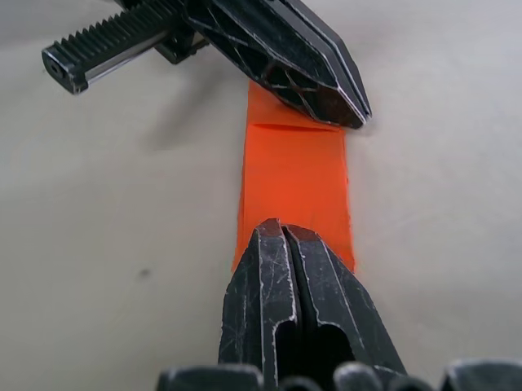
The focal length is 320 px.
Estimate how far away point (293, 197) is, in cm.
10.7
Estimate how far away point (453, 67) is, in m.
0.14
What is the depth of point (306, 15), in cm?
11.0
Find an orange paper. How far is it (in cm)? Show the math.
Position in the image: (294, 158)
Endpoints: (243, 175), (347, 177)
Size in pixels = sqrt((347 - 243)^2 + (177 - 175)^2) = 104 px
Actual size: about 3.7 cm
Depth = focal length * actual size / size in pixels = 320 * 3.7 / 104 = 11.4 cm
